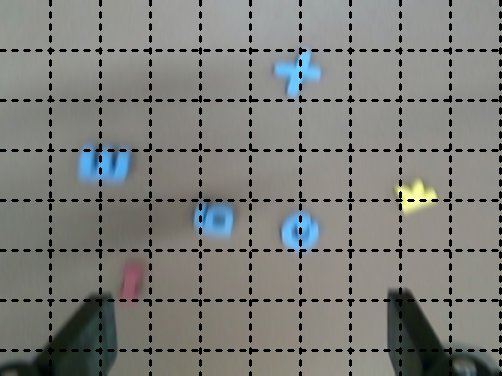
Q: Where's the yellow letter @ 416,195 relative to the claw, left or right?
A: right
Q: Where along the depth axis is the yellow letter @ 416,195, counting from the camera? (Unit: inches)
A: 15.7
